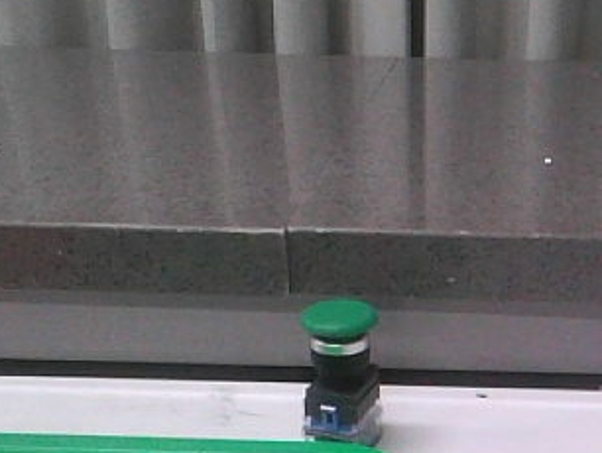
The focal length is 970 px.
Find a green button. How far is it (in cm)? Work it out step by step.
Position in the image: (337, 320)
Edges: (301, 320), (376, 320)
Size in the image = 376 − 301 = 75 px
Physical size ≈ 3.5 cm
Depth = focal length × physical size / size in the image = 970 × 3.5 / 75 = 45.3 cm
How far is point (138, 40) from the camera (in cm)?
101.2
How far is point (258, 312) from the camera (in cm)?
55.1
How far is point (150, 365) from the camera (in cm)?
57.6
